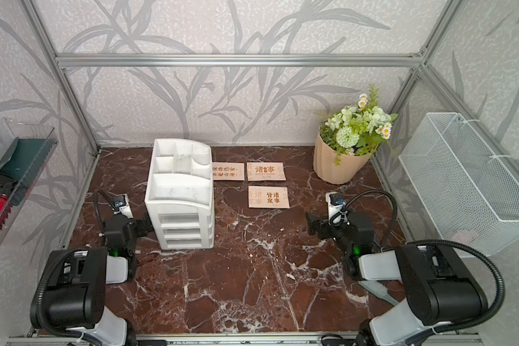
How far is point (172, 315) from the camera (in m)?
0.82
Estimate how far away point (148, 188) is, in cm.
77.1
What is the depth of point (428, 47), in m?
0.92
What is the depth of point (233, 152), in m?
1.22
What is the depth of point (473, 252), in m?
0.47
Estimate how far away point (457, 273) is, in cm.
48.4
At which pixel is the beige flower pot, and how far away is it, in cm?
(326, 169), 103.9 cm
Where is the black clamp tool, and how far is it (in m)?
(7, 183), 0.667 m
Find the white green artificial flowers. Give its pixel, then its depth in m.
(358, 129), 0.842 m
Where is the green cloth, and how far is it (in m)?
(22, 163), 0.744 m
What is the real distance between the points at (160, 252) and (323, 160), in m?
0.64
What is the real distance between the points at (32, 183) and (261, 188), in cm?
71.5
